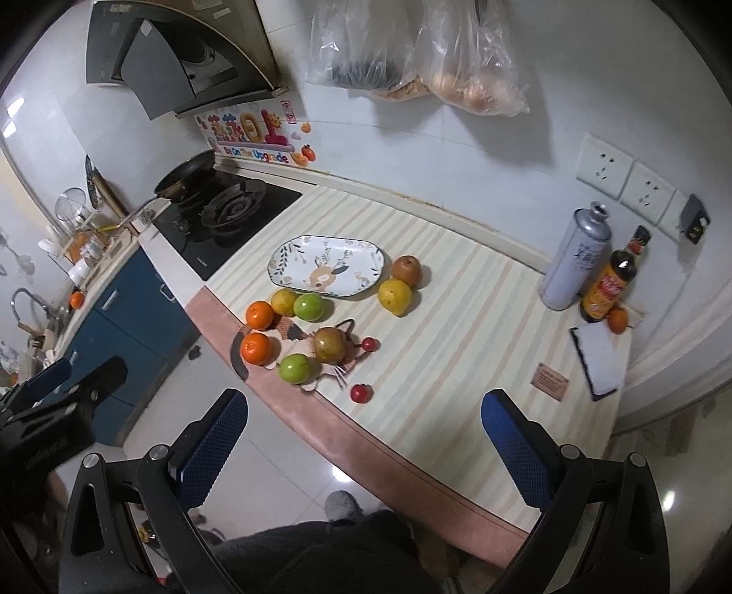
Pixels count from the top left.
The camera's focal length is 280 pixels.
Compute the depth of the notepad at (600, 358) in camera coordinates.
40 centimetres
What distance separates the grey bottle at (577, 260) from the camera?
37 centimetres
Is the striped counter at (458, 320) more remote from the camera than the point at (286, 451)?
No
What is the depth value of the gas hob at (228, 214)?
82 centimetres
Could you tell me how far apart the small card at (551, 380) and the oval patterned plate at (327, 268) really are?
52 centimetres
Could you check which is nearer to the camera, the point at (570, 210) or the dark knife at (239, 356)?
The point at (570, 210)
